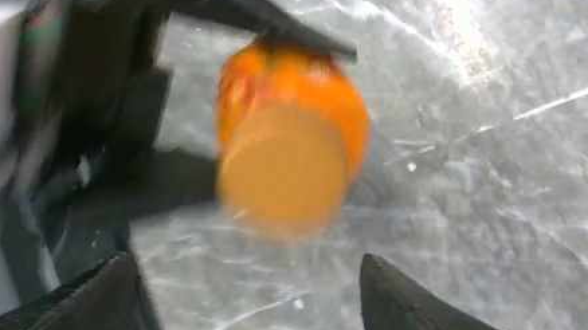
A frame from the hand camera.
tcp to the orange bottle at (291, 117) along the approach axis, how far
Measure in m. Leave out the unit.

0.037

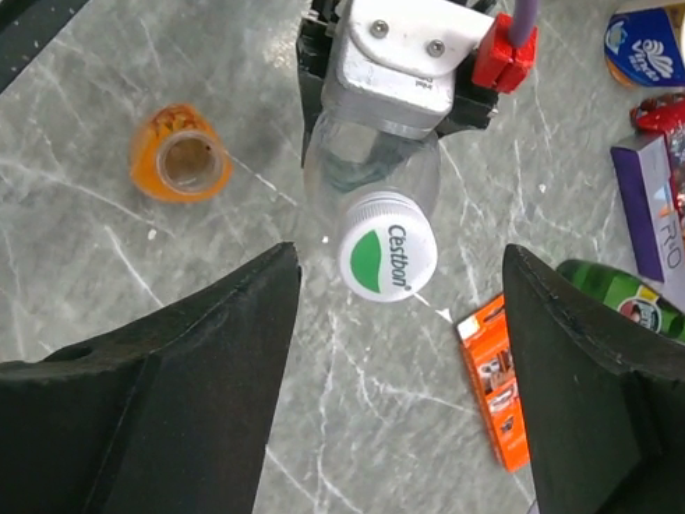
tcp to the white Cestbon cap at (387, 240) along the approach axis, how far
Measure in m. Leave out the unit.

0.016

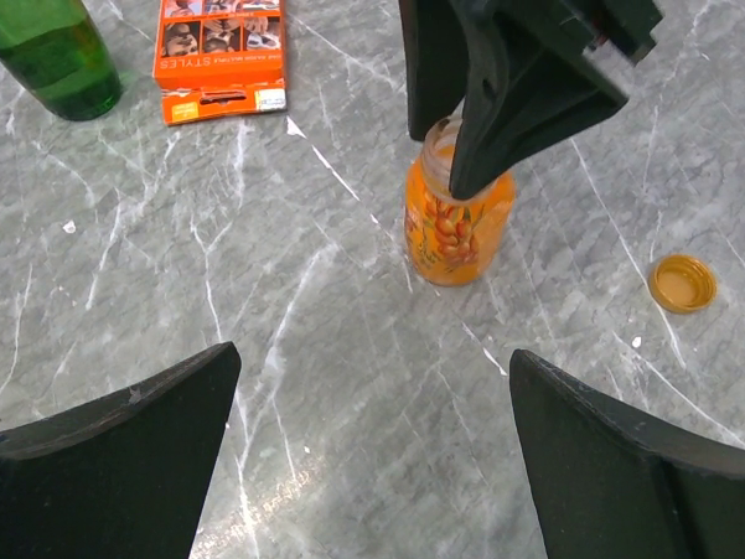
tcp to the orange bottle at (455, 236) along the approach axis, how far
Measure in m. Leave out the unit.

0.117

